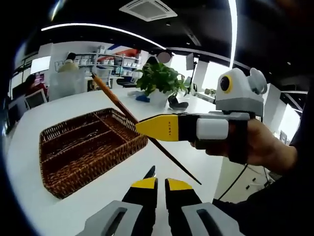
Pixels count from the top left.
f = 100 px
What's the depth of point [130, 56] in this frame?
A. 1908 centimeters
B. 4064 centimeters
C. 420 centimeters
D. 895 centimeters

C.

I need to know: is the wicker basket seen at [93, 147] over 20 centimeters from the camera?
A. No
B. Yes

B.

I'm wondering how far point [130, 56] is from the wicker basket seen at [93, 147].
A. 1057 centimeters
B. 557 centimeters
C. 2006 centimeters
D. 293 centimeters

B.

For this image, is the camera closer to point [177, 53] or not, when compared with point [145, 121]?
A. Yes
B. No

B.

how much further is point [133, 75] than point [179, 51] from the cam
A. 33 centimeters
B. 69 centimeters

B.

Distance from camera: which is greater, point [172, 96] or point [183, 56]?
A. point [172, 96]
B. point [183, 56]

B.

Give me the direct distance from point [133, 75] to point [172, 96].
A. 488 centimeters
B. 235 centimeters

A.

Estimate the real-world distance between point [145, 121] and point [179, 51].
A. 541 centimeters
B. 214 centimeters
C. 860 centimeters
D. 341 centimeters

A.

